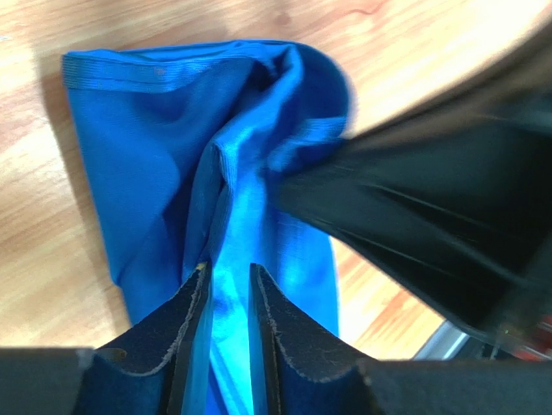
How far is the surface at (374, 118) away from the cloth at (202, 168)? 13.0 cm.
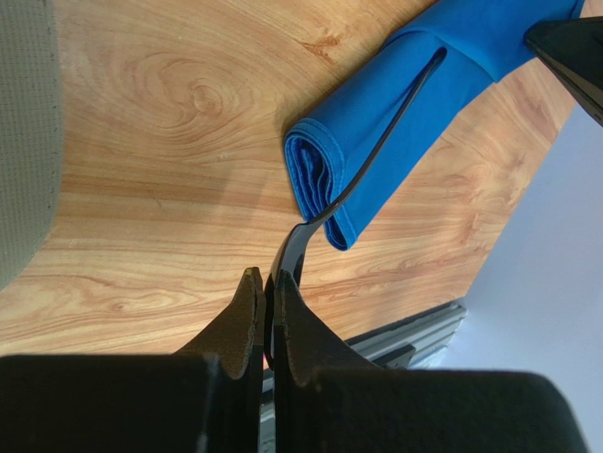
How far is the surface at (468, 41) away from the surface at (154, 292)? 21.2 cm.
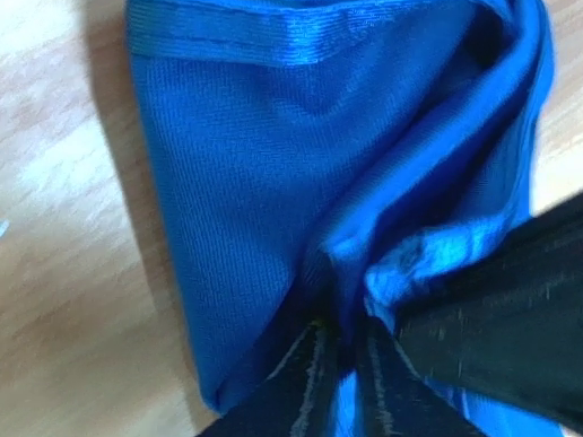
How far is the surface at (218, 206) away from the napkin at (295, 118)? 2.1 cm.
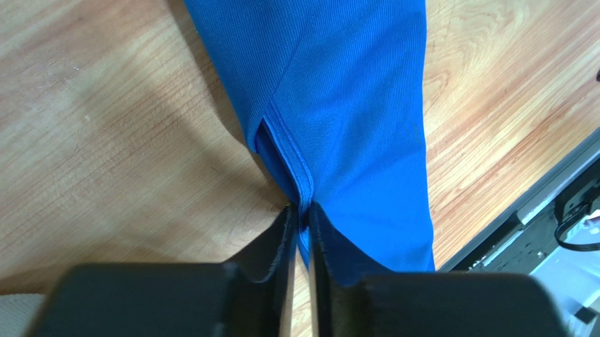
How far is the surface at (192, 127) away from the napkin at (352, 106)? 6.9 cm.
